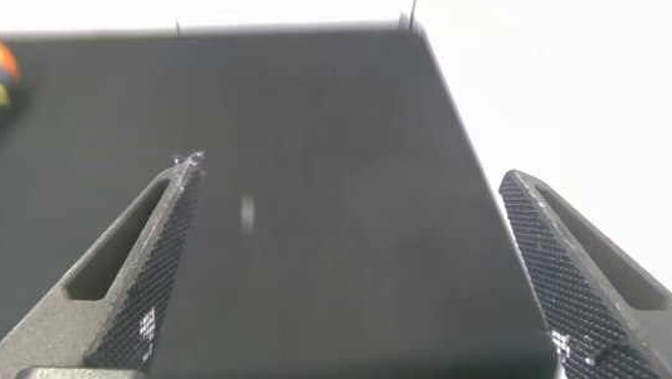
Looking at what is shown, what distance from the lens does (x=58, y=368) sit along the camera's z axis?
65 millimetres

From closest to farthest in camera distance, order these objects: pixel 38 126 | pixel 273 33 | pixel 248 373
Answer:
pixel 248 373 < pixel 38 126 < pixel 273 33

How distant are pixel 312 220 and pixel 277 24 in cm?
46.3

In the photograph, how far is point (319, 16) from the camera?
763 millimetres

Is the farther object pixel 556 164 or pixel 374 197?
pixel 374 197

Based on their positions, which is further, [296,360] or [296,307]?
[296,307]

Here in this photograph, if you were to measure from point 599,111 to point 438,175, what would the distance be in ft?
0.650

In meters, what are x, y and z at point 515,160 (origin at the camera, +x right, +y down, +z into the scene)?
(0.202, -0.033, 0.471)

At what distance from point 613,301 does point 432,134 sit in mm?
501

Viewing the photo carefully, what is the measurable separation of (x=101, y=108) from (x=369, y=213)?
16.46 inches

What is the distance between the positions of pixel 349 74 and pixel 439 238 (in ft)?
1.064

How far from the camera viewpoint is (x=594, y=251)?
10.0 centimetres

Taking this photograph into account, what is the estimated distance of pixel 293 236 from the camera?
1.476 feet

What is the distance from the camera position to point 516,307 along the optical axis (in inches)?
15.96

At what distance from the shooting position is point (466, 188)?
1.659 feet

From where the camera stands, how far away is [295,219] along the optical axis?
0.464 metres

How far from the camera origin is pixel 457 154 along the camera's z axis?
0.544 m

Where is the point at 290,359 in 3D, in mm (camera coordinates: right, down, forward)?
(-42, 153, 364)

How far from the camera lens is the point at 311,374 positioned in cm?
35.7

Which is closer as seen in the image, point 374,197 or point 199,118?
point 374,197

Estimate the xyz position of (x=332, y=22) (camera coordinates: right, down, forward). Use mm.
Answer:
(-7, -314, 771)

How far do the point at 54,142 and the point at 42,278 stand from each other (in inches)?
8.33

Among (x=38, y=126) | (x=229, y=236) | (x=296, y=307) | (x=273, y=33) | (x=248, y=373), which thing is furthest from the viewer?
(x=273, y=33)
